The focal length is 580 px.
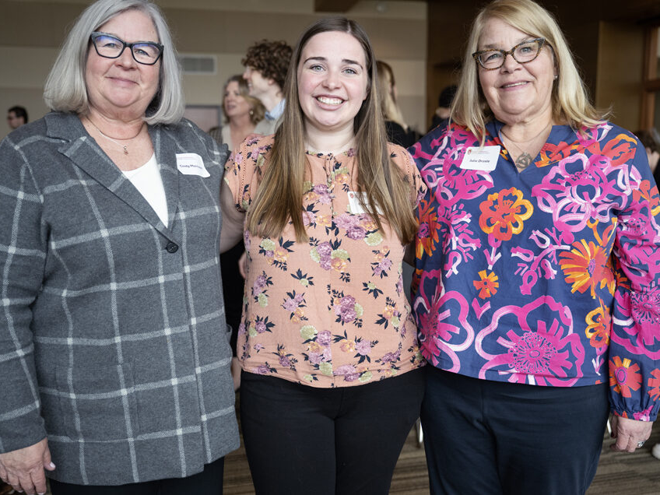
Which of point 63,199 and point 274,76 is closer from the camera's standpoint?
point 63,199

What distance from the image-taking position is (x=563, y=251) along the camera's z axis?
152cm

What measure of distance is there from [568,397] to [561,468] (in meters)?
0.20

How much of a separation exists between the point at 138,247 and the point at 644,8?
714 centimetres

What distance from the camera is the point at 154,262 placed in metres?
1.38

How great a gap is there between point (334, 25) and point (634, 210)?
948mm

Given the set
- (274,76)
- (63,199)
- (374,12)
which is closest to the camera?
(63,199)

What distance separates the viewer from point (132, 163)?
1461 mm

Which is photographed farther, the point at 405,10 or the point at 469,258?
the point at 405,10

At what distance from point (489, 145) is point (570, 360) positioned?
64 cm

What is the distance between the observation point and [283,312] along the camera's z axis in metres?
1.52

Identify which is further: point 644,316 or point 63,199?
point 644,316

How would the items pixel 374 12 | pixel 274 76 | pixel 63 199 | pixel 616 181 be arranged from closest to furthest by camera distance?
pixel 63 199
pixel 616 181
pixel 274 76
pixel 374 12

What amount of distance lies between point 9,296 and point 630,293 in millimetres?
1557

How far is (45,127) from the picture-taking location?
1363mm

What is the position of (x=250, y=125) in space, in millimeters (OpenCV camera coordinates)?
(-548, -835, 3954)

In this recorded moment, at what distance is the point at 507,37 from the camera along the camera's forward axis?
162 cm

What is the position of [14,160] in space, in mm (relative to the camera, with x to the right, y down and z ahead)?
(-702, -193, 1272)

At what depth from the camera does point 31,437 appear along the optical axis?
4.31ft

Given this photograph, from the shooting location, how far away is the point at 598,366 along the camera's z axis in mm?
1571

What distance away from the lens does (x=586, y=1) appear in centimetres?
750

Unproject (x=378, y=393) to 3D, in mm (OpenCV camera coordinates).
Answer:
(131, 395, 1565)

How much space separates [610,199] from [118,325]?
129 centimetres
